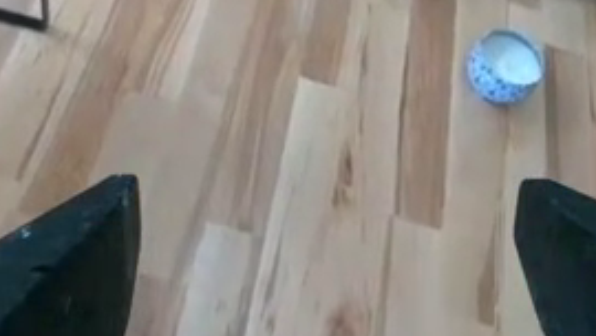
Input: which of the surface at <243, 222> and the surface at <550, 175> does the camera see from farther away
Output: surface at <550, 175>
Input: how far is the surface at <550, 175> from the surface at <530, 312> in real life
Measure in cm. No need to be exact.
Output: 13
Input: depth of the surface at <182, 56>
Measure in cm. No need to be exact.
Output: 58
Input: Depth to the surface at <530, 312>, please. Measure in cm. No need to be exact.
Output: 55
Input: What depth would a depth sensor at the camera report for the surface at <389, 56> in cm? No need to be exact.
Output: 63
